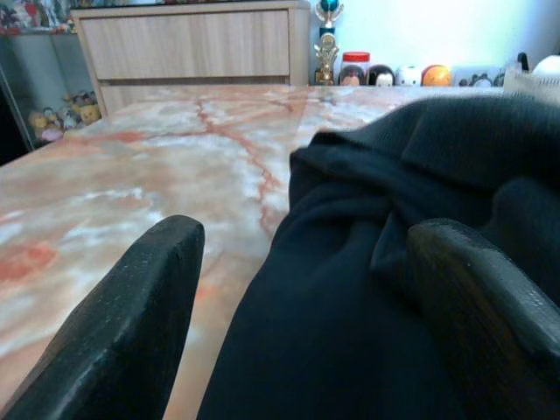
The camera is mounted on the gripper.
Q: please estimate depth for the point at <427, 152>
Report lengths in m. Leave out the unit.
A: 0.138
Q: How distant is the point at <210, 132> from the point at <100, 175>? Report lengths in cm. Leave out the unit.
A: 16.2
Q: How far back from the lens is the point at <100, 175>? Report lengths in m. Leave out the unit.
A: 0.343
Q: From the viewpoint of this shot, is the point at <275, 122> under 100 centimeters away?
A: yep
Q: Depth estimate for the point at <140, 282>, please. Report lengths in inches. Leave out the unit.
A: 2.6
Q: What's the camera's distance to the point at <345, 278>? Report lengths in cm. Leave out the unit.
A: 12.7
